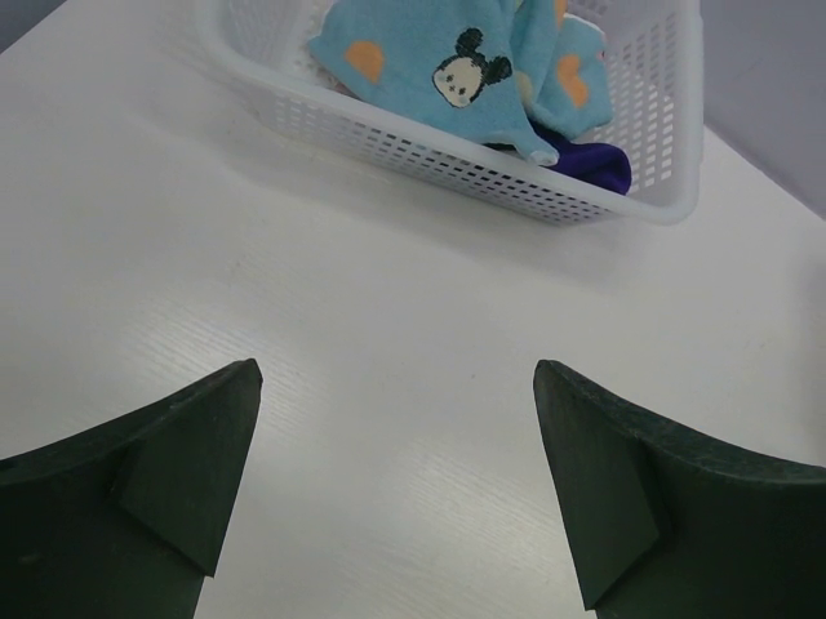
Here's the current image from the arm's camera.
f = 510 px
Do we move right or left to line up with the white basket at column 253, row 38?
Left.

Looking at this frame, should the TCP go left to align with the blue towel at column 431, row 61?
No.

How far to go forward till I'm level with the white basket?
11.1 in.

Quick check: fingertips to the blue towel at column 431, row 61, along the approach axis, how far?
11.7 in.

